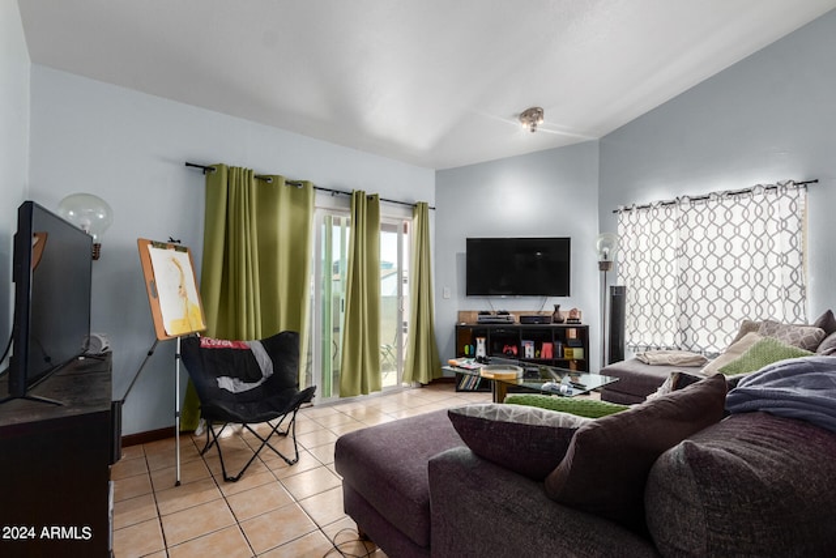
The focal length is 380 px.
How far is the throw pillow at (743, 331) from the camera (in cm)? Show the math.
Opposite edges: (732, 340), (759, 327)
Physical size ≈ 25.3 cm
Apparent size = √((759 - 732)² + (340 - 327)²) = 30 px
Distance = focal length · physical size / apparent size = 380 · 25.3 / 30 = 320.5 cm
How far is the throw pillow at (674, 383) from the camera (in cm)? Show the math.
Opposite edges: (646, 398), (703, 377)
Physical size ≈ 22.5 cm
Apparent size = √((703 - 646)² + (398 - 377)²) = 61 px
Distance = focal length · physical size / apparent size = 380 · 22.5 / 61 = 140.2 cm
